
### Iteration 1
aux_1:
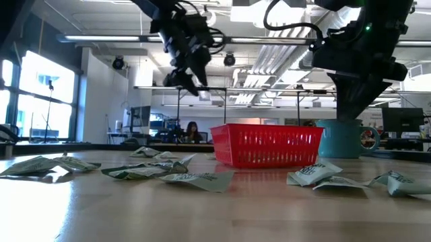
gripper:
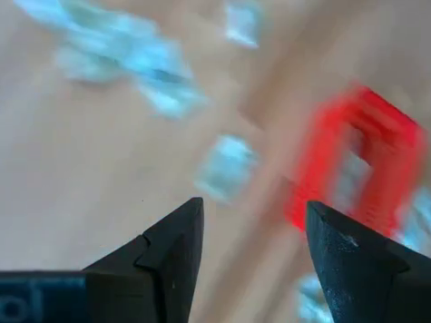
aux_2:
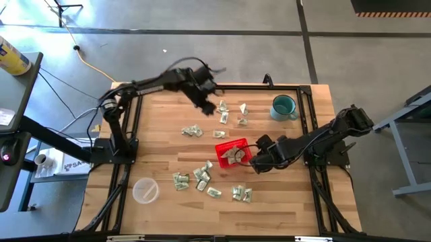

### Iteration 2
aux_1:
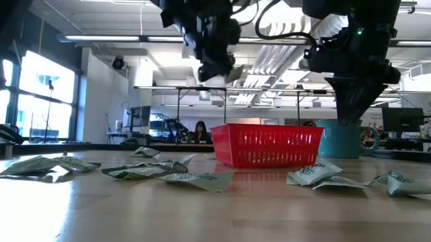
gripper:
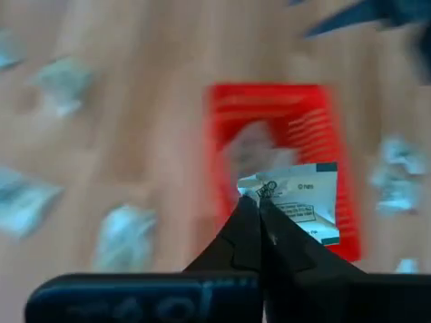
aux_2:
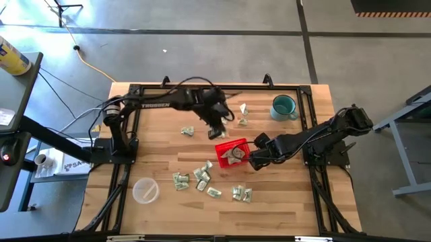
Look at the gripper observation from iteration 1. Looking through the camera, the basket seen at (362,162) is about 13.3 inches away.
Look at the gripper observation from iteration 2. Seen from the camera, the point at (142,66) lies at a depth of 10.8 inches.
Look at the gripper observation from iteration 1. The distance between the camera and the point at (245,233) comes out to 11.2 inches.
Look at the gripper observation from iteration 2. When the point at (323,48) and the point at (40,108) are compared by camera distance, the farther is the point at (323,48).
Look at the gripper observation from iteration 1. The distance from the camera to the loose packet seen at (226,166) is 10.8 inches.
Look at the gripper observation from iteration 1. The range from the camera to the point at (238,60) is 10.8 inches.
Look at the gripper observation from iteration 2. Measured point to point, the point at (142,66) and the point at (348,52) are 9.9 inches apart.
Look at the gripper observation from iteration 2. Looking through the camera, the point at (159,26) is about 11.4 inches away.
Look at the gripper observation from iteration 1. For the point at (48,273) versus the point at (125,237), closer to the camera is the point at (48,273).
